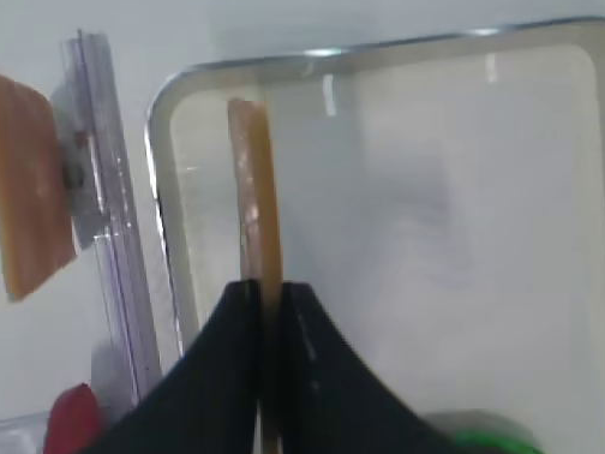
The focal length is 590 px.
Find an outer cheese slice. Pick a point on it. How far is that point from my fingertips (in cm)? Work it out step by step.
Where the fingertips would meet: pixel (270, 306), depth: about 12.1 cm
Outer cheese slice: pixel (19, 149), depth: about 22.0 cm
Forward = object depth - fingertip depth = 22.0 - 12.1 = 9.9 cm
Right of the fingertips: about -9.3 cm
Down from the fingertips: about -3.6 cm
Straight-line distance = sqrt(forward^2 + right^2 + down^2) = sqrt(9.9^2 + (-9.3)^2 + (-3.6)^2) = 14.1 cm
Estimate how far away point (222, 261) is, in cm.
30.9
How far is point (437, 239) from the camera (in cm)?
32.1
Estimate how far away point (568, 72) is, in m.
0.319
